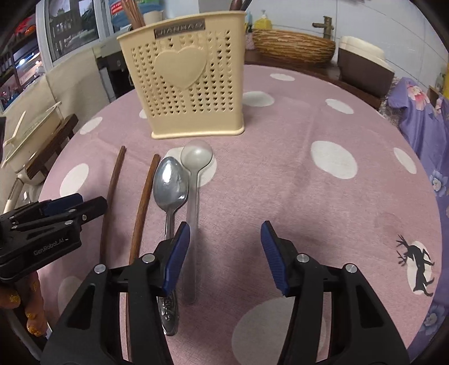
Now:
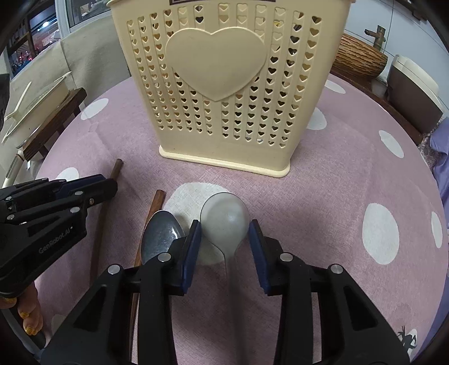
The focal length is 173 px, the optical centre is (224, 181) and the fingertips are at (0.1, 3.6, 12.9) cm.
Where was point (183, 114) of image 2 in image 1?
[167, 103]
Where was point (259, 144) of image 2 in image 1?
[216, 111]
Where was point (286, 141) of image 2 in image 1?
[233, 105]
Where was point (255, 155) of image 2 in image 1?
[217, 121]
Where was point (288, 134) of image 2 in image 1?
[232, 100]
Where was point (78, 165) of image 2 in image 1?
[87, 161]
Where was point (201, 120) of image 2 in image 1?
[178, 103]
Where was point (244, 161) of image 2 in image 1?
[210, 128]
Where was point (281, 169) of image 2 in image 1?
[237, 129]
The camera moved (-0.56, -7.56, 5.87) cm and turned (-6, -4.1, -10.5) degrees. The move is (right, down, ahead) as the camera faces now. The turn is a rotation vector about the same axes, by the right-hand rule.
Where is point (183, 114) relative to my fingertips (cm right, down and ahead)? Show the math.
Match in image 1: (167, 103)
Lens distortion: too large to triangulate
Estimated depth ≈ 12.3 cm
Right of the camera ≈ -3.1 cm
Down from the camera ≈ -5.1 cm
From the fingertips = (right, down, depth) - fingertips = (-3.1, -5.1, 12.3) - (0.1, 3.6, 12.9) = (-3.2, -8.7, -0.6) cm
Is that point where the fingertips would close? no
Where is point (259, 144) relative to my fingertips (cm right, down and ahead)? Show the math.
Match in image 1: (216, 111)
Lens distortion: too large to triangulate
Estimated depth ≈ 13.0 cm
Right of the camera = (x - centre x) · depth / focal length = (259 - 224) · 13.0 / 173 = 2.6 cm
Down from the camera = (y - centre y) · depth / focal length = (144 - 181) · 13.0 / 173 = -2.8 cm
From the fingertips = (right, down, depth) - fingertips = (2.6, -2.8, 13.0) - (0.1, 3.6, 12.9) = (2.5, -6.4, 0.1) cm
Is that point where the fingertips would close? no
